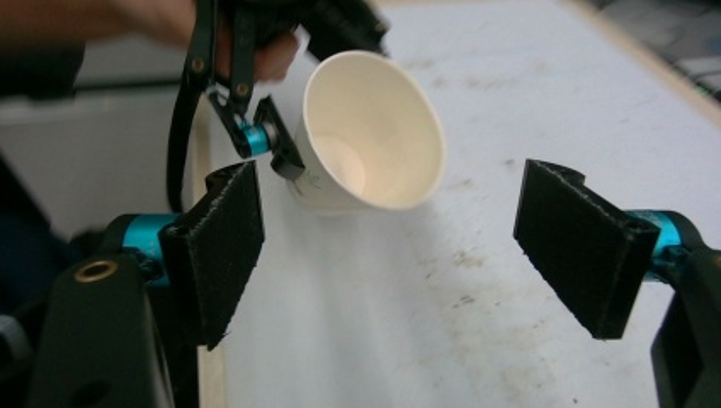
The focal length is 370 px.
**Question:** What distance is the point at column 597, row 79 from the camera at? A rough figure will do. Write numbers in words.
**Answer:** four hundred twenty-seven millimetres

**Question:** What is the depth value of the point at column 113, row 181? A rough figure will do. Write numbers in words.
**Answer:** one thousand seventy-nine millimetres

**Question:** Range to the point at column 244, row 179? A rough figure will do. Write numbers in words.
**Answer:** ninety-seven millimetres

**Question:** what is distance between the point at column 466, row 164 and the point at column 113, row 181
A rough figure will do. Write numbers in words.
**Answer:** one thousand one hundred eleven millimetres

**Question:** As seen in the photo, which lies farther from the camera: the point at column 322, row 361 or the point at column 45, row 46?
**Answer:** the point at column 45, row 46

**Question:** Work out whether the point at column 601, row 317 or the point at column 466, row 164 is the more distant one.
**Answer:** the point at column 466, row 164

